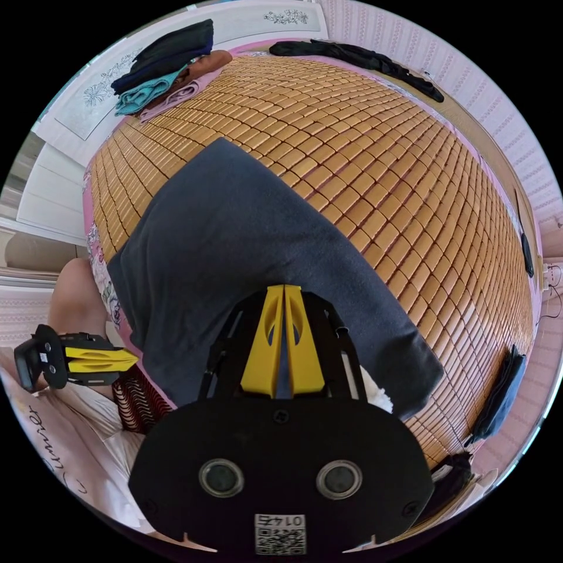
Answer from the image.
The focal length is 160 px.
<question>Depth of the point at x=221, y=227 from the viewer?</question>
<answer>0.181 m</answer>
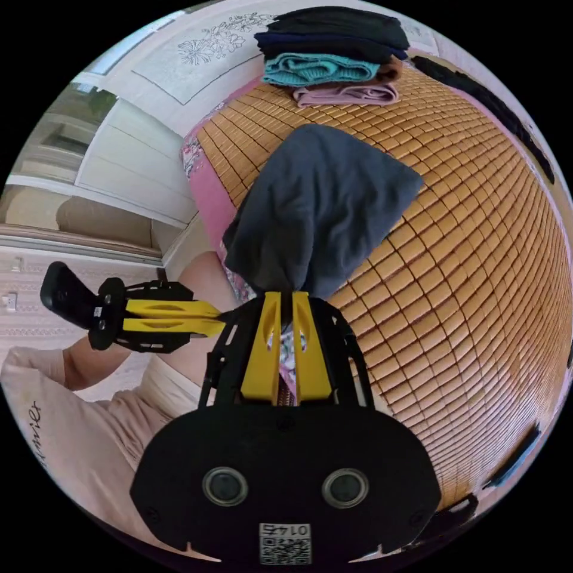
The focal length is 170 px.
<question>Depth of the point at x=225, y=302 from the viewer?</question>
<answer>0.303 m</answer>
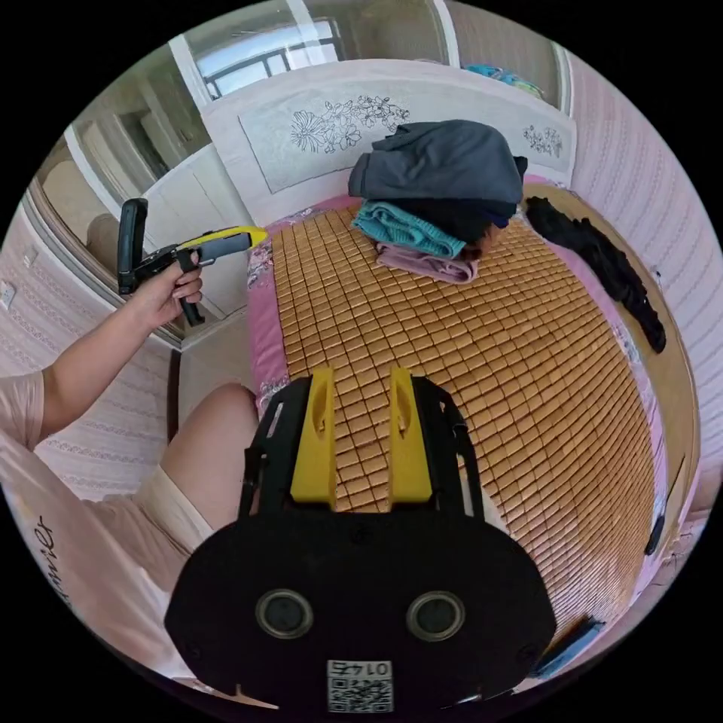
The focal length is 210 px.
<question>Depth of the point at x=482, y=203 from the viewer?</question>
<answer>0.279 m</answer>
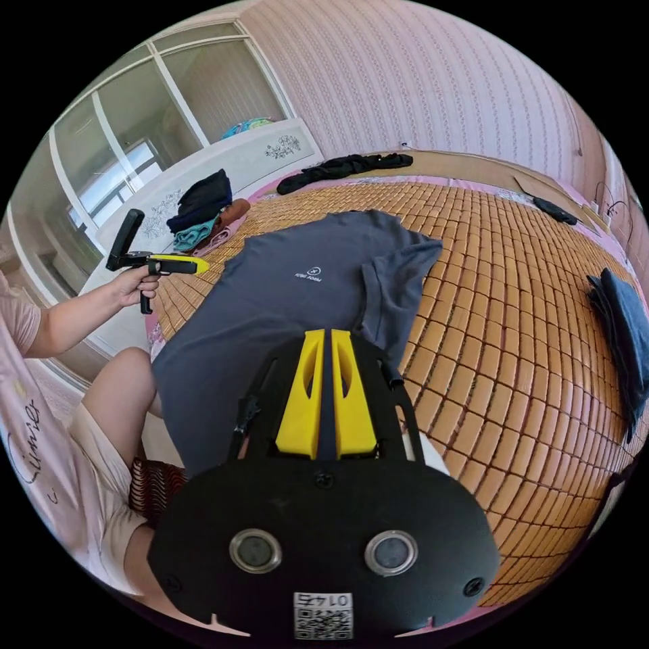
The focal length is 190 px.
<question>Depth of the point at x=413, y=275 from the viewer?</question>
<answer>0.262 m</answer>
